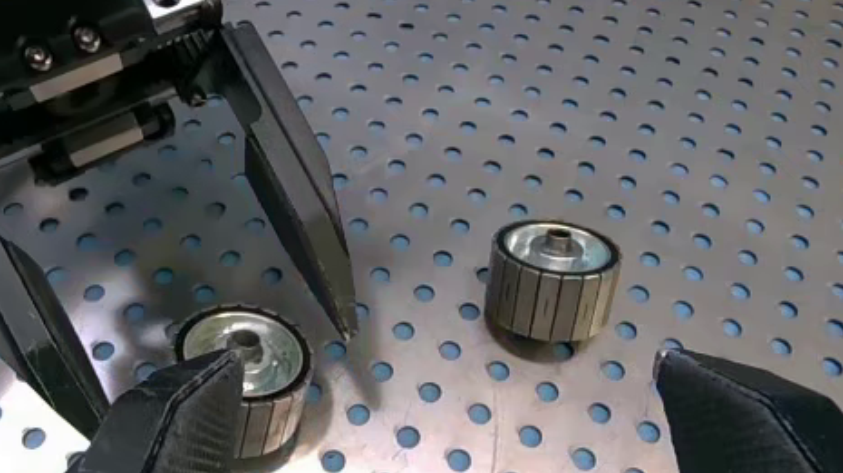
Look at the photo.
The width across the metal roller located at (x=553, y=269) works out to 1.4 inches.
